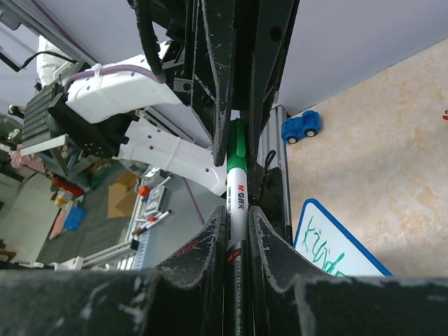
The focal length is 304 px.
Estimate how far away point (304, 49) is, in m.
0.693
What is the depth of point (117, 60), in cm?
72.1
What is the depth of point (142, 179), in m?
1.118
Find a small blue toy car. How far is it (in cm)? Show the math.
Position in the image: (300, 127)
Endpoints: (281, 133), (320, 120)
Size in pixels = sqrt((320 - 281)**2 + (133 - 120)**2) = 41 px
Physical size ~ 9.3 cm
Depth = focal length * physical size / size in pixels = 304 * 9.3 / 41 = 69.0 cm
